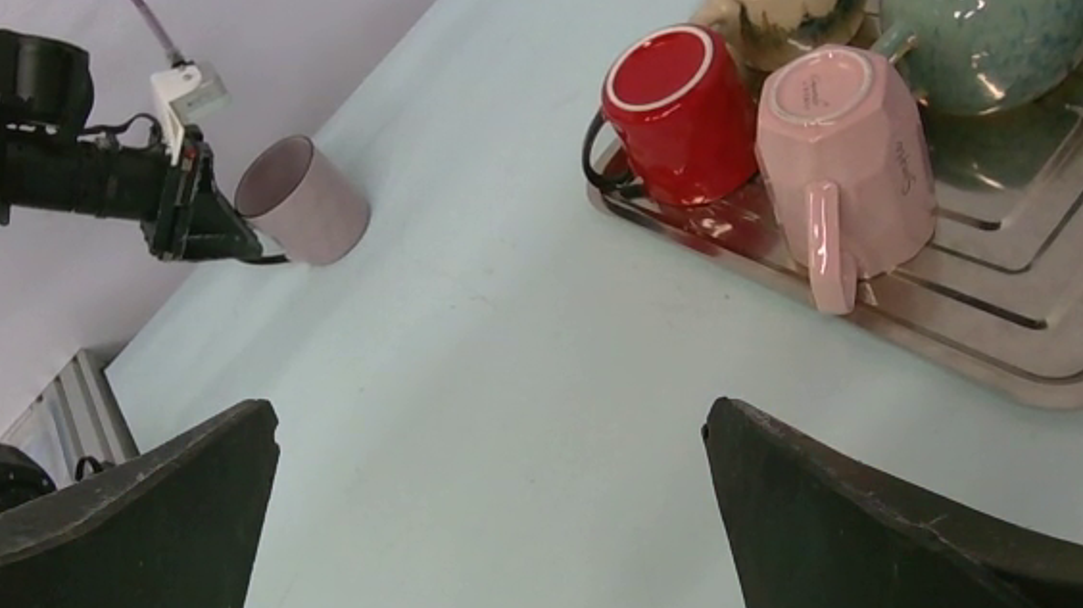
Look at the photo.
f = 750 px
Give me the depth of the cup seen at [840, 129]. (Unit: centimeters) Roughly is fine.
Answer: 35 cm
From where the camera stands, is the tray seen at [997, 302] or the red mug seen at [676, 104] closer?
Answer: the tray
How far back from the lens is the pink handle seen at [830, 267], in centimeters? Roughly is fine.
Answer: 37 cm
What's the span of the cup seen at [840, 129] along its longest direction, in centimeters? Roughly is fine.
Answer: 12 cm
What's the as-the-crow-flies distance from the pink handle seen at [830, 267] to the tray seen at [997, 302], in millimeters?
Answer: 89 mm
